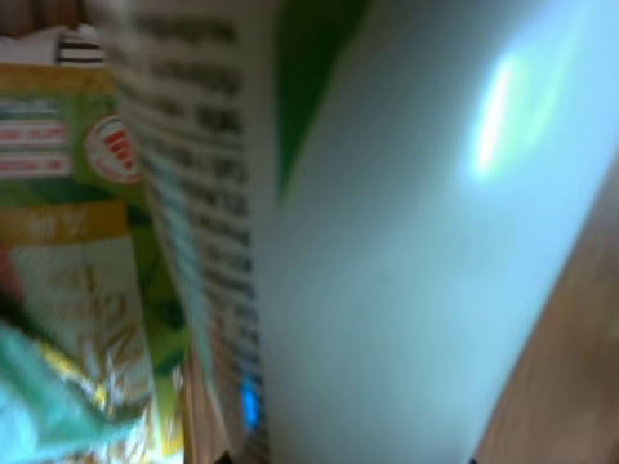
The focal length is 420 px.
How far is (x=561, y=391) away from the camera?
250 mm

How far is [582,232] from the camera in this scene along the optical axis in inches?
7.32

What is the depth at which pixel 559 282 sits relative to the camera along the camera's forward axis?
0.20m

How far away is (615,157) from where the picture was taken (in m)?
0.17

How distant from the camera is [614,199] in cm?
18.1

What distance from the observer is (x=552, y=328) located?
21.7 cm

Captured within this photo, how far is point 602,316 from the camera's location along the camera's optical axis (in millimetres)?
223

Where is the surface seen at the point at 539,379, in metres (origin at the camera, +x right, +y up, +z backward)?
(0.138, -0.088, -0.238)

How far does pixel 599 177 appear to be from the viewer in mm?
170

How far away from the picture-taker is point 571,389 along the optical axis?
0.25 meters
